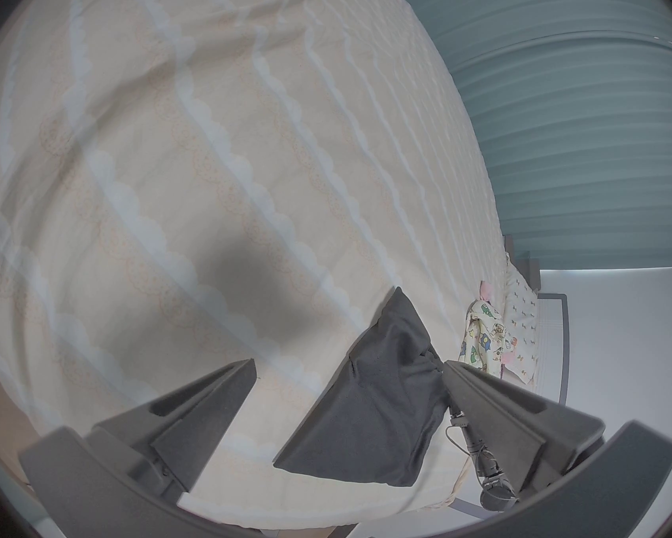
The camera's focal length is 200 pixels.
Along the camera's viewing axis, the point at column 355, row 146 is 21.0 cm out.
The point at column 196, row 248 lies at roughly 11.9 cm from the camera.
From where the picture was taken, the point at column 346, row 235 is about 20.2 cm away.
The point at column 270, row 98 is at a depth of 14.3 cm.
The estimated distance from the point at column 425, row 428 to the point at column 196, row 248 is 44.1 cm.
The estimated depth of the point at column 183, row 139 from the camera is 10.6 cm.
